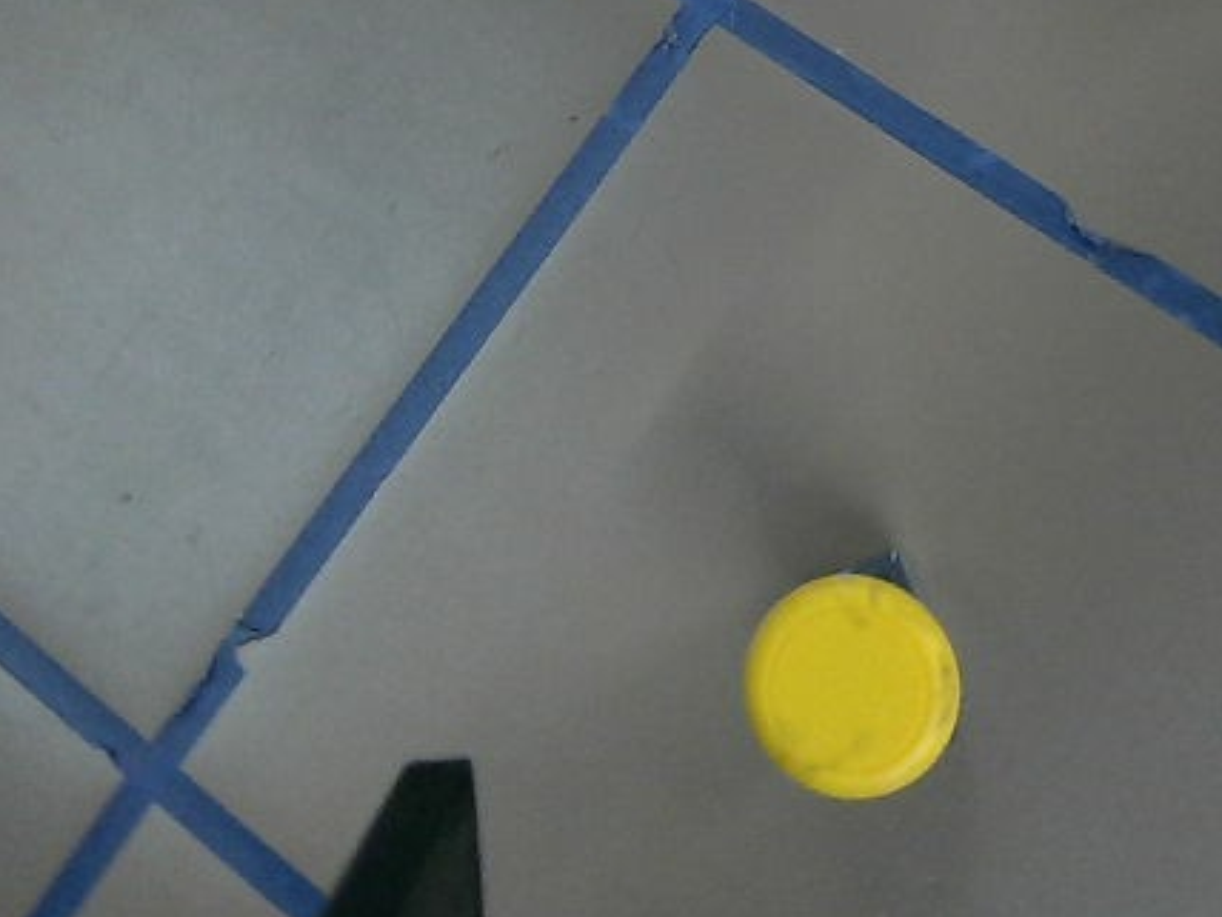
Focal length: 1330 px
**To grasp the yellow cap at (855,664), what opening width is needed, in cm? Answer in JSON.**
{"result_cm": 3.8}

